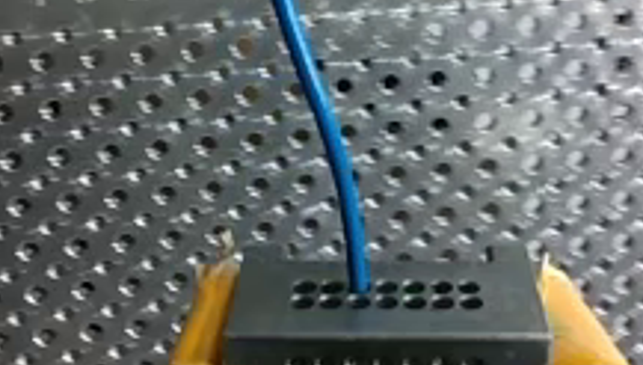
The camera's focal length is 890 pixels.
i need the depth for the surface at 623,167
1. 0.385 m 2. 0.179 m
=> 1. 0.385 m
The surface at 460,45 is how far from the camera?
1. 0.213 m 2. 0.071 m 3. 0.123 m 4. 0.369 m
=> 4. 0.369 m
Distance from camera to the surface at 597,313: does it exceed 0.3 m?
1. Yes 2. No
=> 1. Yes
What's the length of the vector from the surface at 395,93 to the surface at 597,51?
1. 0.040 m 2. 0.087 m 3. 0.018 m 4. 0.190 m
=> 2. 0.087 m
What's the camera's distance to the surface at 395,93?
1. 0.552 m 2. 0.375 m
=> 2. 0.375 m
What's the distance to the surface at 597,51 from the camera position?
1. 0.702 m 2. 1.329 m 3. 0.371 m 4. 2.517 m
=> 3. 0.371 m
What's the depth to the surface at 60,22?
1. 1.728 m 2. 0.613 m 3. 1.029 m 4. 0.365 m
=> 4. 0.365 m
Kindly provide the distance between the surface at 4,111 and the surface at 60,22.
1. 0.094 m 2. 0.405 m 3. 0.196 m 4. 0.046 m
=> 4. 0.046 m
